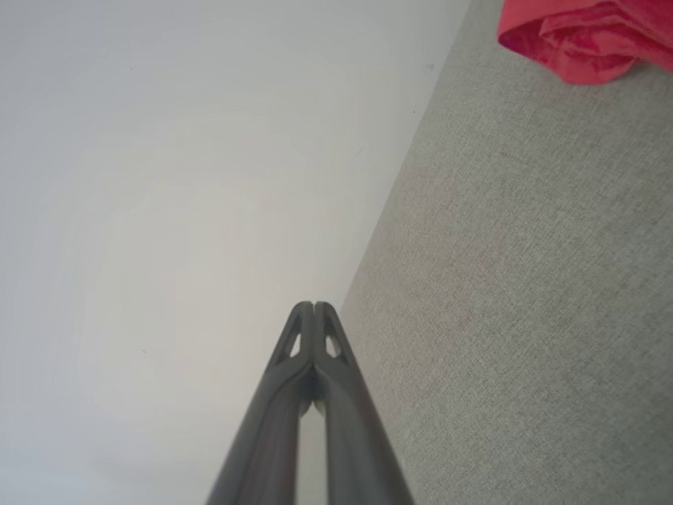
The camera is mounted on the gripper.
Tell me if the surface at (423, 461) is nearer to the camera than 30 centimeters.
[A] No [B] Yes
B
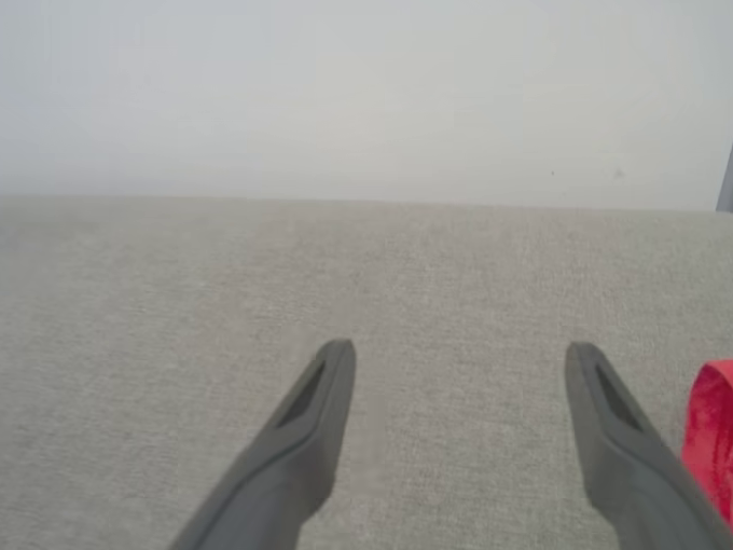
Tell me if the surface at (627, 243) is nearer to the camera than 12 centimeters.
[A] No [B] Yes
A
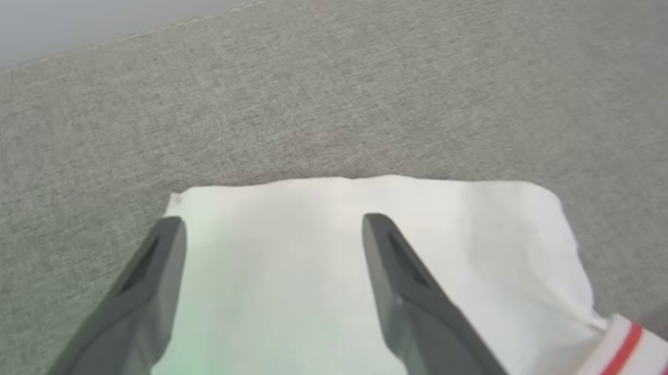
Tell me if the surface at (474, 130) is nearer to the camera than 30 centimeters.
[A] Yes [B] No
A
